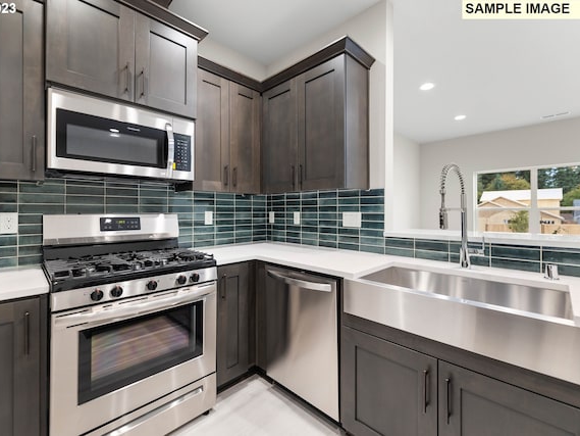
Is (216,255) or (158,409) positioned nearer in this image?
(158,409)

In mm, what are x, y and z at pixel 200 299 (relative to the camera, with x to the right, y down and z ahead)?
(-549, 501, 1686)

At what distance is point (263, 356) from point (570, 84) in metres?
4.84

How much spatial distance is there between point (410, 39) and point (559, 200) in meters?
4.87

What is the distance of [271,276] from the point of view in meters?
1.93

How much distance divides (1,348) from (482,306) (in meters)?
1.95

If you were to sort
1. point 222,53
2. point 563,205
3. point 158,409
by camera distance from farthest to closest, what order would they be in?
point 563,205 > point 222,53 > point 158,409

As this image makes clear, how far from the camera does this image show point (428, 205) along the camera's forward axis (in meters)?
6.83

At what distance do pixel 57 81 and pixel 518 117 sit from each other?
21.0 ft

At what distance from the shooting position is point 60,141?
1445mm

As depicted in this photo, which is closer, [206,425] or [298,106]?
[206,425]

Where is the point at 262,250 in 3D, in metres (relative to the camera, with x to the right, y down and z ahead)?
(-0.23, 0.27, 2.29)

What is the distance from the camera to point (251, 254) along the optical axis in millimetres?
2083

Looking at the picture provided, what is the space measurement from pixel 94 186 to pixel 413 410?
2.27 meters

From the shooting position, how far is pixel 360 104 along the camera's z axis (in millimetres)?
2034

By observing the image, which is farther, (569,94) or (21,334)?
(569,94)

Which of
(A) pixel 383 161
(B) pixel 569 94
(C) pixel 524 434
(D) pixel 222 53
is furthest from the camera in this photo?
(B) pixel 569 94

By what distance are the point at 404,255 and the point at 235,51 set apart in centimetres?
243

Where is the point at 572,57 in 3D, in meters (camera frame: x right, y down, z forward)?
(2.89, -1.64, 2.73)

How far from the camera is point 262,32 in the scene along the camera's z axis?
7.79ft

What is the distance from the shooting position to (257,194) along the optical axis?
2630mm

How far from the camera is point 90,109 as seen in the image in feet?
5.02

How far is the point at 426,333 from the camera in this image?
46.8 inches
